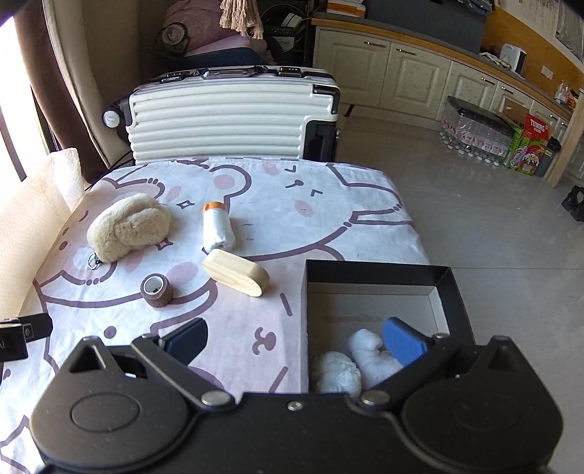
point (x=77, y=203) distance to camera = 51 cm.
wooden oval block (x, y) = (x=235, y=273)
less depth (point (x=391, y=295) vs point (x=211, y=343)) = Point (x=211, y=343).
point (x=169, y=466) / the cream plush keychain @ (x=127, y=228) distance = 40 cm.
